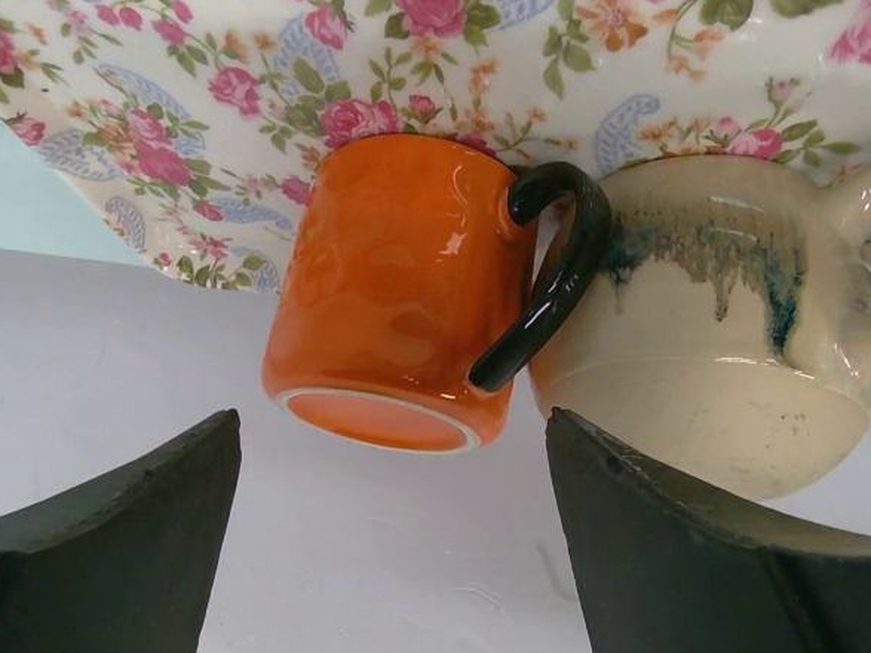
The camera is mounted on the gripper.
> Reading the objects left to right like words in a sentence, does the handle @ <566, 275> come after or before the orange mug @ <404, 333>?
After
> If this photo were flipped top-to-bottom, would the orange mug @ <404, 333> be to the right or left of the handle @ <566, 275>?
Left
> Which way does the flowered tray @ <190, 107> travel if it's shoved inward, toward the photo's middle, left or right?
Right
